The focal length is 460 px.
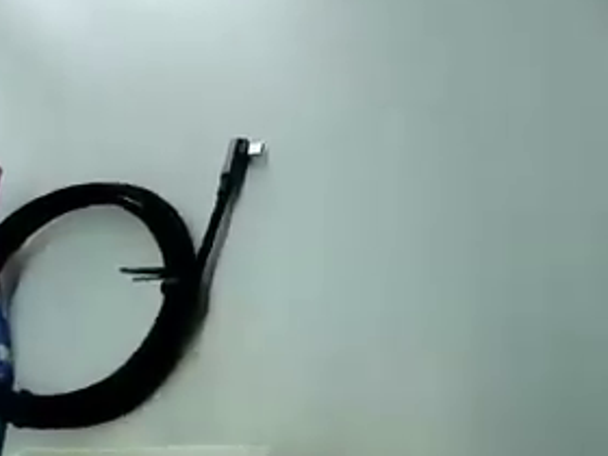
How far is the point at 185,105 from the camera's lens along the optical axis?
254 mm

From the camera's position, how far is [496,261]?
0.174m

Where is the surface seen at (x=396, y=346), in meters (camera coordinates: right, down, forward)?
(0.035, 0.041, 0.164)

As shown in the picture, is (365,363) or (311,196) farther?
(311,196)

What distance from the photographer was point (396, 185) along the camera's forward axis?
0.200 m

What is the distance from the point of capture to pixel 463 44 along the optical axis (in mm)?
242

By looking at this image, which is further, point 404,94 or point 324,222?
point 404,94

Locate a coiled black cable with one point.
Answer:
[96,302]

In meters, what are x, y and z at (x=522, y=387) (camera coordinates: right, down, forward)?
(0.084, 0.052, 0.148)

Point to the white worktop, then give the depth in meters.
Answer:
(509, 270), 0.172 meters

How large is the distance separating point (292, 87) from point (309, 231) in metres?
0.091

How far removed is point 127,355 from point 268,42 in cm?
20.1

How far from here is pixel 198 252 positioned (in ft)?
0.635

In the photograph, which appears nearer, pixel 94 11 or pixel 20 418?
pixel 20 418

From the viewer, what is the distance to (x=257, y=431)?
0.154 meters

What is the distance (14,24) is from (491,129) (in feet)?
1.610

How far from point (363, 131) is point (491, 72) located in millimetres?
86

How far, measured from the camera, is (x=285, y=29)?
0.904 ft

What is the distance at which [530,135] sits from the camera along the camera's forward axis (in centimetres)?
20.2
